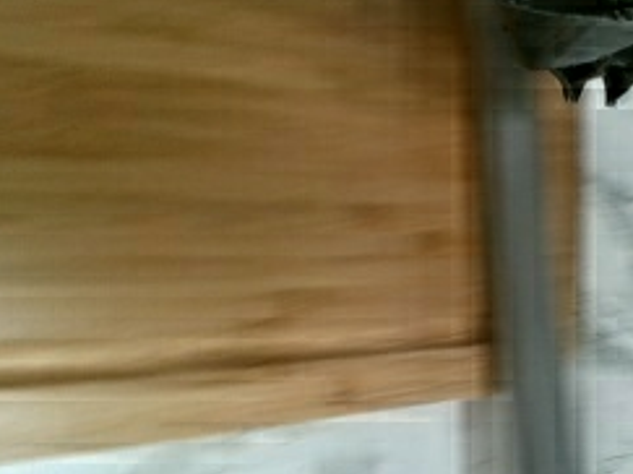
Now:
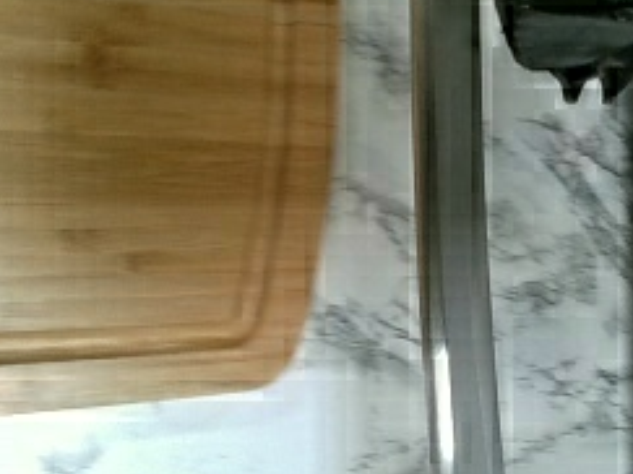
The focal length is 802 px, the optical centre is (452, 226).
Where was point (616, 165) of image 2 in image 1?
out of view
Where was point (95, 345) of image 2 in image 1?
[408, 337]
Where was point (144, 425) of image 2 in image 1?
[423, 428]
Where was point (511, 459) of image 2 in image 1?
out of view
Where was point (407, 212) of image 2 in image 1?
out of view
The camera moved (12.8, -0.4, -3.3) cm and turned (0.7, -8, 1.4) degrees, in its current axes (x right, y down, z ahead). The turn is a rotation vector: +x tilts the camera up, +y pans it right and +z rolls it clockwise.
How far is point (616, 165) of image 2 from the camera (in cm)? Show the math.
Same point in image 1: out of view, so can't triangulate
Estimated depth ≈ 35.4 cm
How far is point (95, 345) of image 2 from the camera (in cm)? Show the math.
Same point in image 1: (408, 337)
Lens distortion: small
With the camera's turn undone = (408, 337) rotated by (-0.7, 8, -1.4) degrees = (523, 347)
Parallax in x = 523 - 95 = 428 px
Pixels from centre = 523 - 452 = 71 px
Depth = (focal length * move right - pixels from centre * move ahead) / parallax = (802 * 12.8 - 71 * (-3.3)) / 428 = (10265.6 - (-234.3)) / 428 = 10499.9 / 428 = 24.5 cm
